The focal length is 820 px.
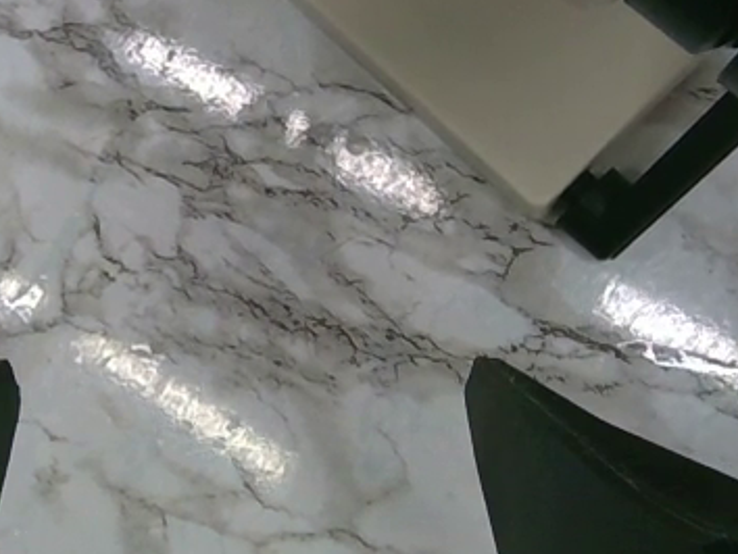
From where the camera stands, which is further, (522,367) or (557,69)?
(522,367)

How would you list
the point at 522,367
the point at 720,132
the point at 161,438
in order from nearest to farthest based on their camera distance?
1. the point at 720,132
2. the point at 522,367
3. the point at 161,438

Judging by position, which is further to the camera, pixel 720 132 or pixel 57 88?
pixel 57 88

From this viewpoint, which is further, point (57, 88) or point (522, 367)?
point (57, 88)

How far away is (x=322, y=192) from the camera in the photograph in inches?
12.46

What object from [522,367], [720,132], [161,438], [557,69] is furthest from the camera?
[161,438]

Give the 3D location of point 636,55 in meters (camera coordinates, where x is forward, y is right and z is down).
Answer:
(0.274, 0.085, -0.072)

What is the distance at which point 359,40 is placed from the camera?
288 mm

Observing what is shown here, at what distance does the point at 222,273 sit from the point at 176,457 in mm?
76

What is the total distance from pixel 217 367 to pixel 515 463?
0.700ft

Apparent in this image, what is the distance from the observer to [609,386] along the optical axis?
297 mm

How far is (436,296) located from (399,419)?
1.88 inches

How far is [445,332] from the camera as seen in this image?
0.31 meters

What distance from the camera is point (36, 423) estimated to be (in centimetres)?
33.3

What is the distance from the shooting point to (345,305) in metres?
0.31

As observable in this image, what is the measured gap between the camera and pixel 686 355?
293 millimetres

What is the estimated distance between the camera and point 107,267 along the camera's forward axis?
330mm

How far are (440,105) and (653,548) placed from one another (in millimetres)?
217

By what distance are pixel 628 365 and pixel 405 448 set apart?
0.08m

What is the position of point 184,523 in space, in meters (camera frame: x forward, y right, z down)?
(0.320, -0.074, 0.099)

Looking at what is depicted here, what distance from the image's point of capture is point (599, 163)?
0.29 metres

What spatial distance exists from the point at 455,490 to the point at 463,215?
0.329 feet

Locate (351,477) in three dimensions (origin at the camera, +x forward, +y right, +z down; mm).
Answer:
(310, -7, 76)
